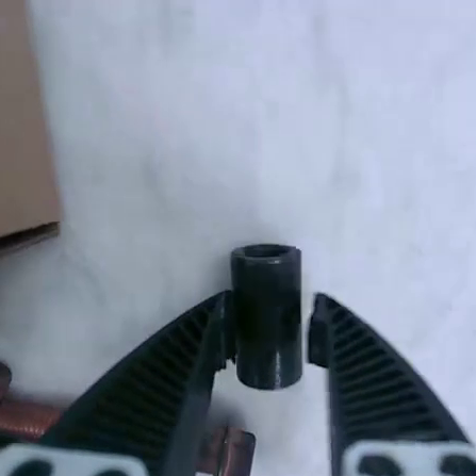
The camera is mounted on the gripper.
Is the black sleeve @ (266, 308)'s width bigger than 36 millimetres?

No

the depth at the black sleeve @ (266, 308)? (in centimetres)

11.8 centimetres

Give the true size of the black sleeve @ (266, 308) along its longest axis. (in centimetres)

3.7 centimetres

